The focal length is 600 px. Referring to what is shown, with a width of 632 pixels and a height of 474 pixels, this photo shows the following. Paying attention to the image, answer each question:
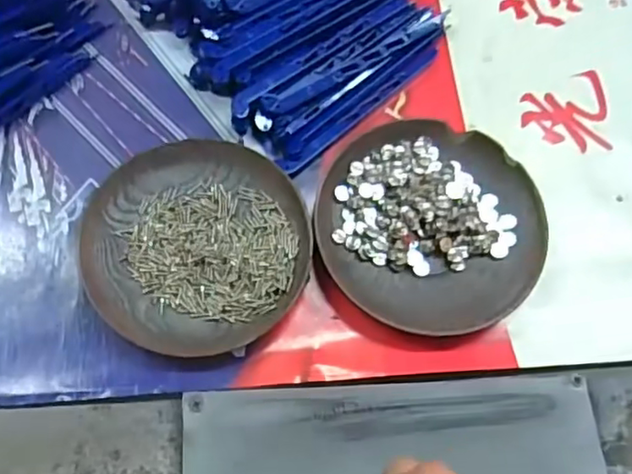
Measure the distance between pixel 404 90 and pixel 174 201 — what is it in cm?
15.0

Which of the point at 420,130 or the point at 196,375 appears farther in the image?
the point at 420,130

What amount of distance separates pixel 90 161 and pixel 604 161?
0.943 ft

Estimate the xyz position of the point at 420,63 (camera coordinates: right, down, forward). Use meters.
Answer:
(0.058, -0.101, 0.372)

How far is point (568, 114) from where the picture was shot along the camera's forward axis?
0.372 metres

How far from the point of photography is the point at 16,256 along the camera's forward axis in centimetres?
30.7

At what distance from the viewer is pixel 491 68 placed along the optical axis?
0.380 meters

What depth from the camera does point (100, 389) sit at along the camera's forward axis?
284 mm

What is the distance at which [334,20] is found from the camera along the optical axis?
355 millimetres

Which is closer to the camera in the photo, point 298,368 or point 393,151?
point 298,368

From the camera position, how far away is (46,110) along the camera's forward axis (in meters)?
0.341

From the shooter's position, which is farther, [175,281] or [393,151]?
[393,151]

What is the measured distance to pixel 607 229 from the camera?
347mm

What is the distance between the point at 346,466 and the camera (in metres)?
0.278

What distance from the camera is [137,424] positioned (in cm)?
28.4

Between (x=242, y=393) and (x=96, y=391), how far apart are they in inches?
2.87

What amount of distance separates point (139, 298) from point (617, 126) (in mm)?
283

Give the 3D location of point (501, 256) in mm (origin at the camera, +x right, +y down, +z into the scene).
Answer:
(93, 11, 324)

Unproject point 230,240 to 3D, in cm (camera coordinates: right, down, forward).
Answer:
(-4.6, 0.2, 31.6)

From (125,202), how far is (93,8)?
5.39 inches

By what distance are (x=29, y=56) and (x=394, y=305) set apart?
0.818ft
